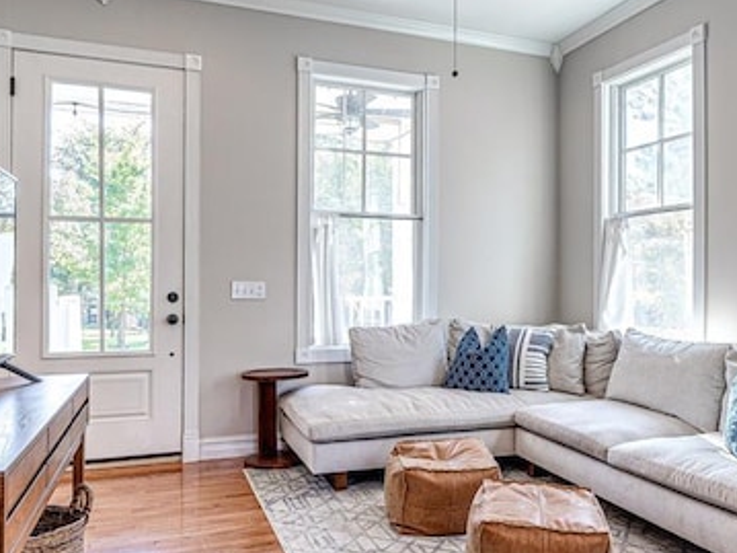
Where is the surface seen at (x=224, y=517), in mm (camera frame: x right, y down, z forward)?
(-691, 1179, 3316)

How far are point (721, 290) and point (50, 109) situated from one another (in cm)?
406

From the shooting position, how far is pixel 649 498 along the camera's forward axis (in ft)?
8.90

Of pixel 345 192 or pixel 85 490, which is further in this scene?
pixel 345 192

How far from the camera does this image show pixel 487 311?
4957 mm

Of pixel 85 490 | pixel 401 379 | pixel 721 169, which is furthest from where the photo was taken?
pixel 401 379

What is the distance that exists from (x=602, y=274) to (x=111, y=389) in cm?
331

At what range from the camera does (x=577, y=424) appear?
3286 millimetres

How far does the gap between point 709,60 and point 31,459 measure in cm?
381

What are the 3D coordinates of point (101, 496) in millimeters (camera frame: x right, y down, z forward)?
(-1413, 1178, 3688)

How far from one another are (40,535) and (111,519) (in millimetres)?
1170

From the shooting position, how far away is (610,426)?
317 cm

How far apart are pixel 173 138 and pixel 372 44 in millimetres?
1533

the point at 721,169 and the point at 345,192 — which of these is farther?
the point at 345,192

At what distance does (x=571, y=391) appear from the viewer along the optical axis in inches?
161

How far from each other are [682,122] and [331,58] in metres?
2.37

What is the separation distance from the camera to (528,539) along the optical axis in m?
2.24

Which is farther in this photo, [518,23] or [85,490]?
[518,23]

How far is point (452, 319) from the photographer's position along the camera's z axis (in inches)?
184

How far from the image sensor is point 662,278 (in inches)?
163

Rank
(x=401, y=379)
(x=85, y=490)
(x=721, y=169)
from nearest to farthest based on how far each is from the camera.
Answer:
(x=85, y=490) → (x=721, y=169) → (x=401, y=379)

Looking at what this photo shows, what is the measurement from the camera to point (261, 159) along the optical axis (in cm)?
443

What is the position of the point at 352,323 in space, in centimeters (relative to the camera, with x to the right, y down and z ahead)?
(-10, 33, 466)
